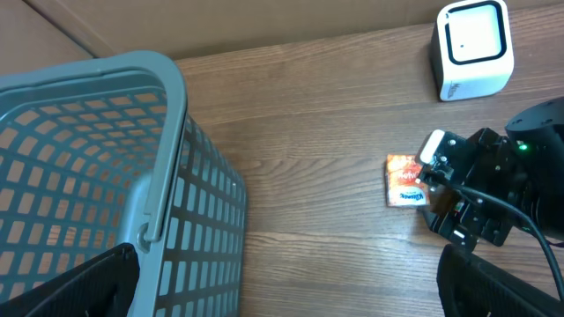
**Question:** How much farther forward along the tool axis is the small orange packet located at (408, 193) than the fingertips (mm)?
**Answer:** about 267 mm

**Question:** Tell me the sideways offset of the small orange packet located at (408, 193) relative to the end effector. (Unit: mm)
**Answer:** right: 176 mm

